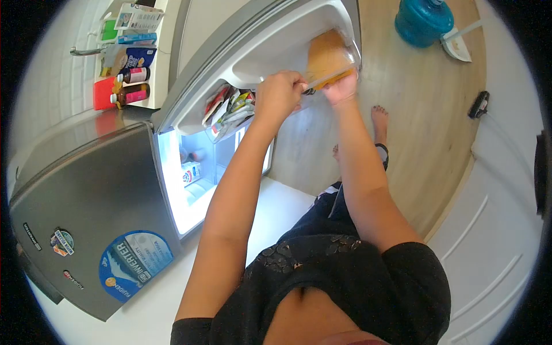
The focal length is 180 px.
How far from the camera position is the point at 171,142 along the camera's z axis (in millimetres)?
613

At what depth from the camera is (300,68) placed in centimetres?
34.0

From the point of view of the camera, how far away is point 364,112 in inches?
35.40

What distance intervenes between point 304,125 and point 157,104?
3.066 feet

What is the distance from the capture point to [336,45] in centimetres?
28.0

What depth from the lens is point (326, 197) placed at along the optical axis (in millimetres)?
758

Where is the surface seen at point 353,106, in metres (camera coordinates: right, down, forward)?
(0.157, -0.142, 0.323)

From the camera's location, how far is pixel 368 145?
30.3cm

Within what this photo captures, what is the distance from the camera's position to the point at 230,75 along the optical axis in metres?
0.27

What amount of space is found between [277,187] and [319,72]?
1.05 metres

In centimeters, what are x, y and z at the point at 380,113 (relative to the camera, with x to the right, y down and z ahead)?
(59.0, -35.2, 85.0)

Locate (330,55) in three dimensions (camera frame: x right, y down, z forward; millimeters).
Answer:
(112, -249, 297)

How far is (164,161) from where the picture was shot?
625 millimetres

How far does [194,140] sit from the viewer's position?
107.2 cm
